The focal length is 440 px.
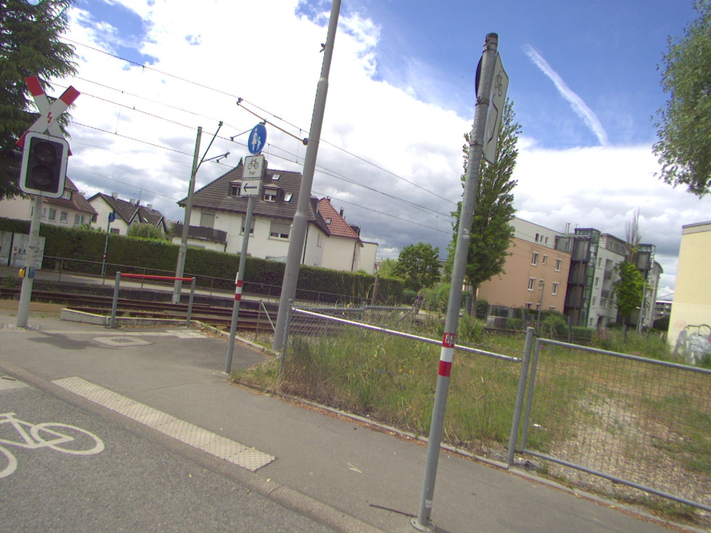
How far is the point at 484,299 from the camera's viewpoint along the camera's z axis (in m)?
43.9

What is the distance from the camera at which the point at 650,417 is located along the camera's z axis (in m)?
6.66

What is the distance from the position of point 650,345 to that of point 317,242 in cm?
2660

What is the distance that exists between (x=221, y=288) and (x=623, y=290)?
6139 centimetres

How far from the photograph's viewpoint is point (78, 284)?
53.5 feet

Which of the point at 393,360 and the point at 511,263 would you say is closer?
the point at 393,360

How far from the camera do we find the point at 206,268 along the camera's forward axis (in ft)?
75.3

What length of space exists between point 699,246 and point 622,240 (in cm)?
4902

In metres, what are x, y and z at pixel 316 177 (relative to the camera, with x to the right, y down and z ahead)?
(-0.90, -1.96, 10.02)

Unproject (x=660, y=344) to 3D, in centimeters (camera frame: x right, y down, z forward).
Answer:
(1596, 399, 2398)

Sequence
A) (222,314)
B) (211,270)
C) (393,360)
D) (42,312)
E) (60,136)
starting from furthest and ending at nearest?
(211,270)
(222,314)
(42,312)
(60,136)
(393,360)

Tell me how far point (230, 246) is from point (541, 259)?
33880 mm

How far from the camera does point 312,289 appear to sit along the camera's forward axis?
27.4 meters

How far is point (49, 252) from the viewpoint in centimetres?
1872

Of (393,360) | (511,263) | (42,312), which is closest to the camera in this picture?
(393,360)

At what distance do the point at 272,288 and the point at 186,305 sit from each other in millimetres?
8294

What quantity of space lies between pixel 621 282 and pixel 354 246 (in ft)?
135

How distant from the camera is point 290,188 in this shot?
3969cm

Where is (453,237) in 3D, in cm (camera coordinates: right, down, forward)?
(868, -245, 3992)

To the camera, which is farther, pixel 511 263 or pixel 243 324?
pixel 511 263

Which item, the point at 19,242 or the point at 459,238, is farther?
the point at 459,238

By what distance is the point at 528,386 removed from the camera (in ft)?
23.0

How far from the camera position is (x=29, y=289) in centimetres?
1510
